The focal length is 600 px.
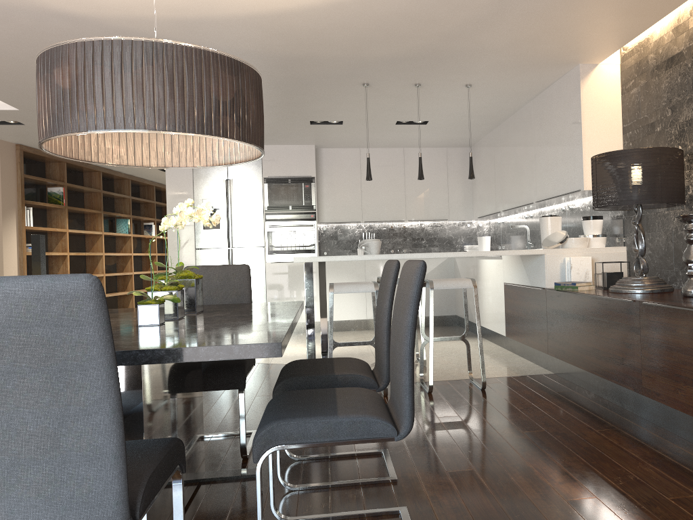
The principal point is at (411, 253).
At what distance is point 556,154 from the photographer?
538 cm

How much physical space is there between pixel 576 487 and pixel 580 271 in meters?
2.48

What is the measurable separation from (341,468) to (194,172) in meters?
5.88

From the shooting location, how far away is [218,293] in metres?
3.35

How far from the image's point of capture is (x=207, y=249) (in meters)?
7.71

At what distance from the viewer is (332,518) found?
2227mm

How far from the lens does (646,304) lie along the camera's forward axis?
3.28m

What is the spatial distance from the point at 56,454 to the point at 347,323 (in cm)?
678

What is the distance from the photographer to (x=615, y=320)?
3646mm

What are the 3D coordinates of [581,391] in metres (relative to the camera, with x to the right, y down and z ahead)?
(1.18, 0.96, 4.14)

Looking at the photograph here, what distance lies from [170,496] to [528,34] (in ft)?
11.7

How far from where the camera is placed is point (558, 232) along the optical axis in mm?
5023

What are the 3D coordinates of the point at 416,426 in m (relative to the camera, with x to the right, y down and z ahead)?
(0.03, 0.99, 3.43)

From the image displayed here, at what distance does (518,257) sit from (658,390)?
7.85 feet

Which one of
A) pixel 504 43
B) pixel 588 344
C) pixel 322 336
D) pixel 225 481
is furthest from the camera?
pixel 322 336

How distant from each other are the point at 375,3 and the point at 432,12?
1.25 ft

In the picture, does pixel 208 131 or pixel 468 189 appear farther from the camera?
pixel 468 189

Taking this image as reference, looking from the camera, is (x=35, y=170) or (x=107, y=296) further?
(x=107, y=296)

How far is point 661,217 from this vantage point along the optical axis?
14.3 feet

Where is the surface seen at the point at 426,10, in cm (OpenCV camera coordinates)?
(9, -151, 370)

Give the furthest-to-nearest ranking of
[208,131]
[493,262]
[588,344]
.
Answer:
[493,262], [588,344], [208,131]

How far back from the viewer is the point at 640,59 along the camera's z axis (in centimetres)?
458
